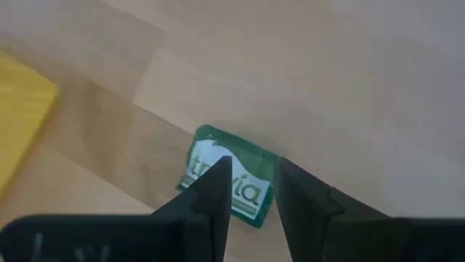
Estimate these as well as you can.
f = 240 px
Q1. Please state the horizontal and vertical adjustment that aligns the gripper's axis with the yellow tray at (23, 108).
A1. 5.3 inches left and 0.8 inches up to line up with the yellow tray.

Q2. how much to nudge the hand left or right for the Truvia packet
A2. Maybe 0.7 inches left.

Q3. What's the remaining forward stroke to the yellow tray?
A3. Around 1.5 inches forward.

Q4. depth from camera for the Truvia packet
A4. Somewhere near 4.7 inches.

